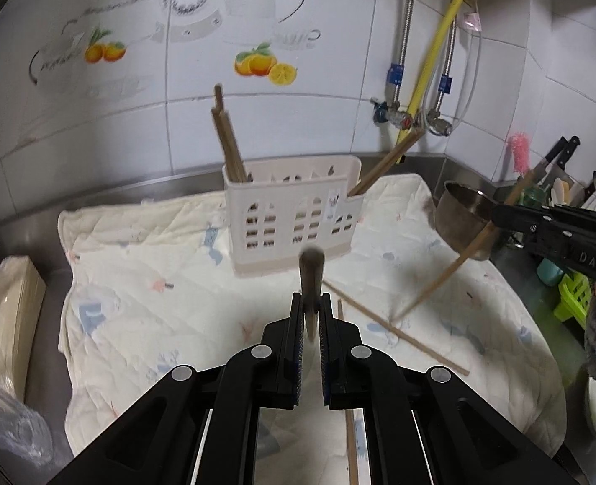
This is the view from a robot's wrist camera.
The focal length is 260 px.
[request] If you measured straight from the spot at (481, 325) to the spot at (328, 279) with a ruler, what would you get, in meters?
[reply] About 0.249 m
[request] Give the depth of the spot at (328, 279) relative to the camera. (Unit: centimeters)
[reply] About 36.7 cm
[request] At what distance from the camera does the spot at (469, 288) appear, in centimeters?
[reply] About 36.3 cm
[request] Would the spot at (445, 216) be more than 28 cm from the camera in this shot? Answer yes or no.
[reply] Yes
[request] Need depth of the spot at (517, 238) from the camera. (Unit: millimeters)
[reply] About 385 mm
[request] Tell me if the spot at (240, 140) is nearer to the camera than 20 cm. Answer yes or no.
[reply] No
